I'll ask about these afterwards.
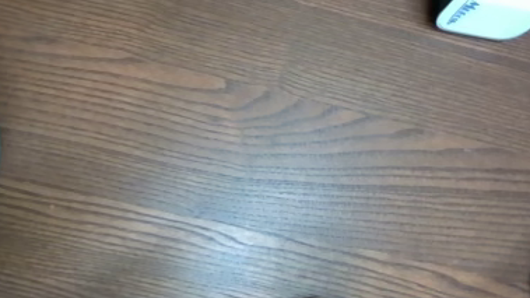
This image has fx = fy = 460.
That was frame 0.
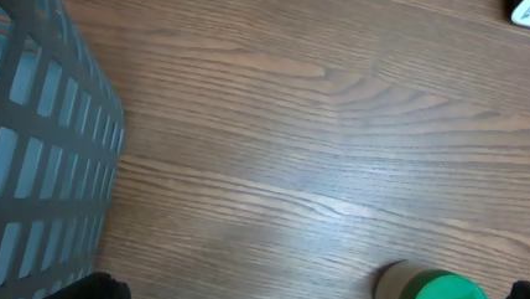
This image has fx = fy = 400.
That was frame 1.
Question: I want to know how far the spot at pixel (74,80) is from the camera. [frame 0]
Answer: Estimated at 14.3 in.

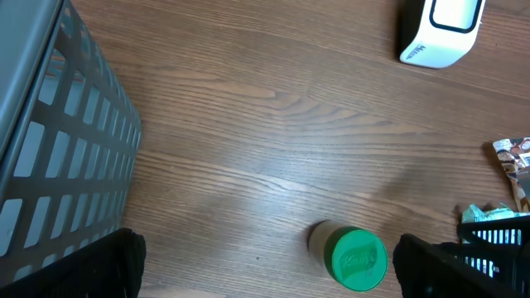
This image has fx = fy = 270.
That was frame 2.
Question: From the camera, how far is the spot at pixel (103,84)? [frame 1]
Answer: Maybe 10.8 in.

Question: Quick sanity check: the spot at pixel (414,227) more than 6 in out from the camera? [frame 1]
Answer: yep

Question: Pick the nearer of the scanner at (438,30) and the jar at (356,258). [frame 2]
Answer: Closer: the jar

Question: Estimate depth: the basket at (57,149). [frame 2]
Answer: Around 5.7 in.

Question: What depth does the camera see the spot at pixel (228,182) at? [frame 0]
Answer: Approximately 14.9 in.

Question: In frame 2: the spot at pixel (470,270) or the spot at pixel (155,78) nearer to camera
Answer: The spot at pixel (470,270) is nearer.

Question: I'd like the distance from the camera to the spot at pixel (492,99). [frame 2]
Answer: The camera is 17.5 in from the spot at pixel (492,99).

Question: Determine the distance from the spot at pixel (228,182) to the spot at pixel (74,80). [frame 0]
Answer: roughly 6.0 in

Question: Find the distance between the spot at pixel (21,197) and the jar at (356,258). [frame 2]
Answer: roughly 11.3 in

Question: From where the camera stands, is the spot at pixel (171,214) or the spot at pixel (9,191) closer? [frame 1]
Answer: Going with the spot at pixel (9,191).

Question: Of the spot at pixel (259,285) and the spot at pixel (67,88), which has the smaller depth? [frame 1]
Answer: The spot at pixel (67,88) is closer.

